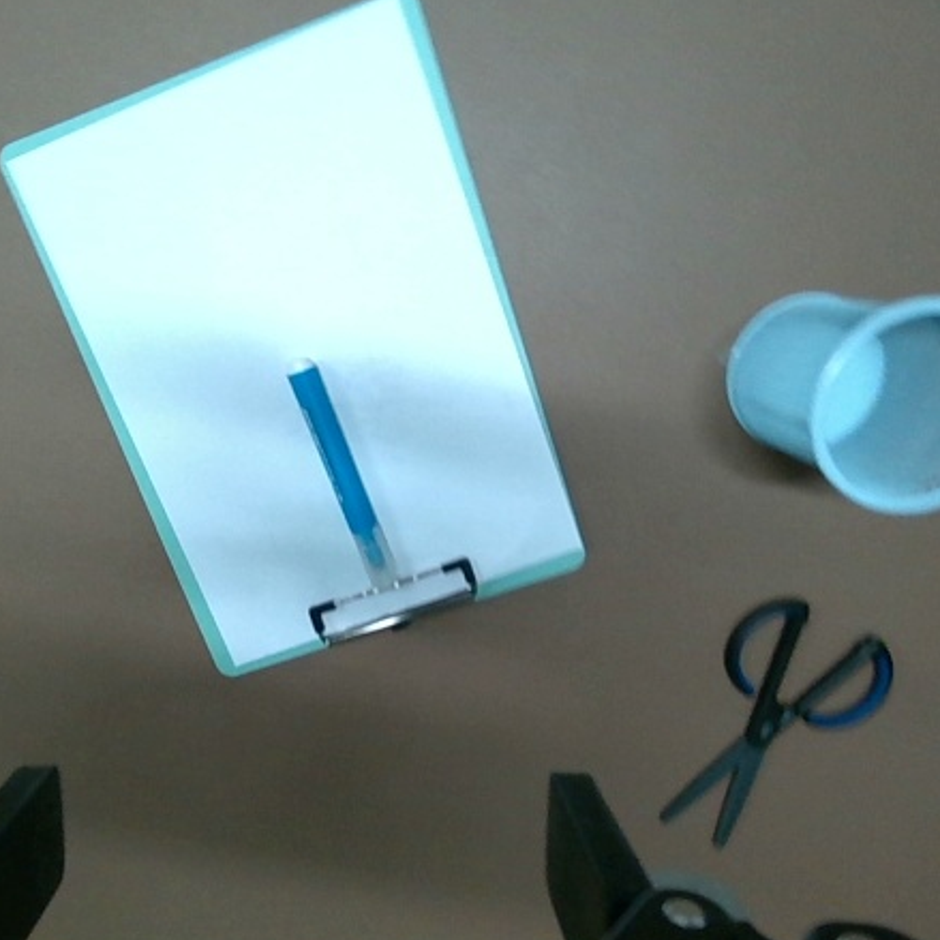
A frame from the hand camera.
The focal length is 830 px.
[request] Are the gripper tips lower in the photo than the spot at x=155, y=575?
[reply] yes
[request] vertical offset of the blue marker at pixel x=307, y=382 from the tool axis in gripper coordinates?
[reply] 85 mm up
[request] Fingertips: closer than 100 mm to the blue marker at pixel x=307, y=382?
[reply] no
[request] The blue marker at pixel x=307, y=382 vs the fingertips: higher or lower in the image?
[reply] higher
